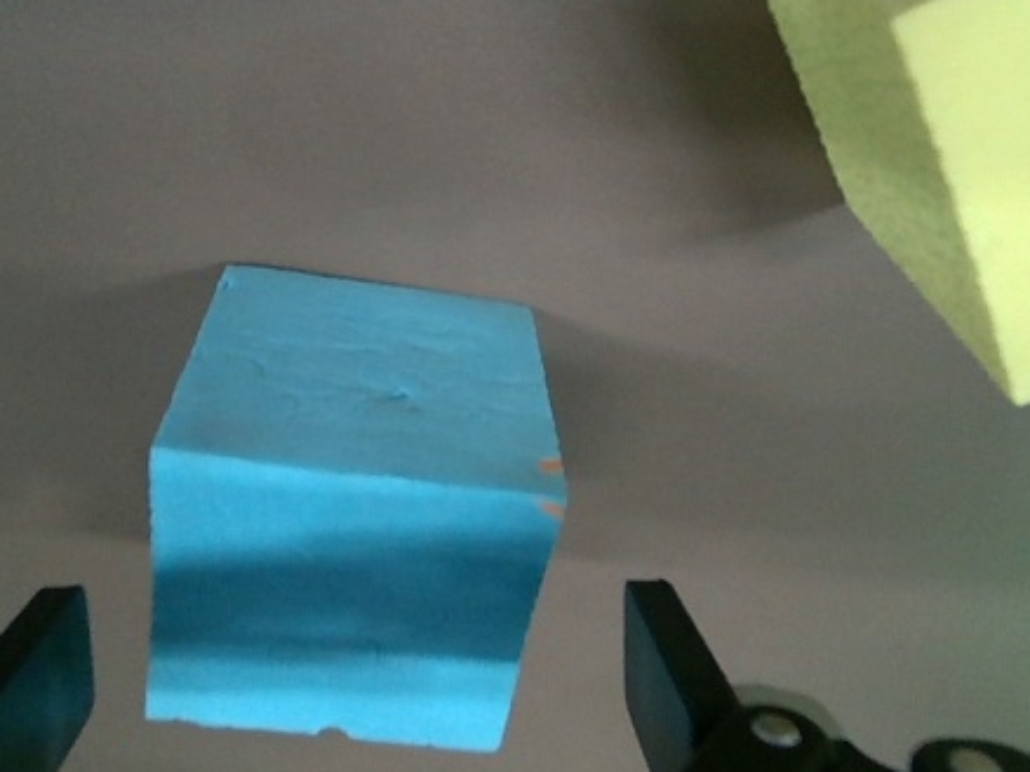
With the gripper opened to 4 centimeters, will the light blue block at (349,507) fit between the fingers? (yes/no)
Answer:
no
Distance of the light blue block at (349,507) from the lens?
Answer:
12.8 centimeters.
